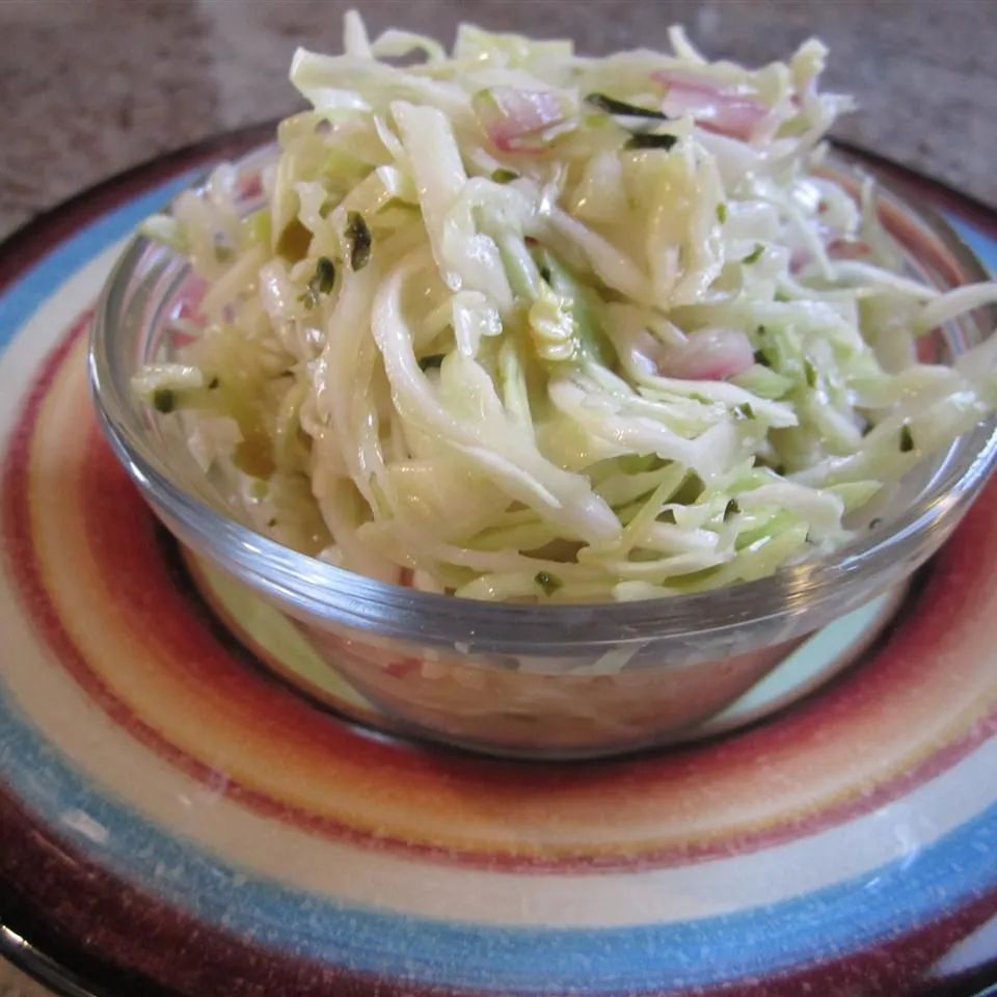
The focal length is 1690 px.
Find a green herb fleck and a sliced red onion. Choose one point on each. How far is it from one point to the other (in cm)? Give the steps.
Green herb fleck: at (623, 107), depth ~ 22.0 cm
Sliced red onion: at (710, 105), depth ~ 22.8 cm
Difference across the image ~ 1.2 cm
Depth difference = 22.8 - 22.0 = 0.8 cm
Distance = sqrt(difference across the image**2 + depth difference**2) = sqrt(1.2**2 + 0.8**2) = 1.4 cm
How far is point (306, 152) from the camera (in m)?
0.223
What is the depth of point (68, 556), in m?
0.230
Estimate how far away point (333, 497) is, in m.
0.211
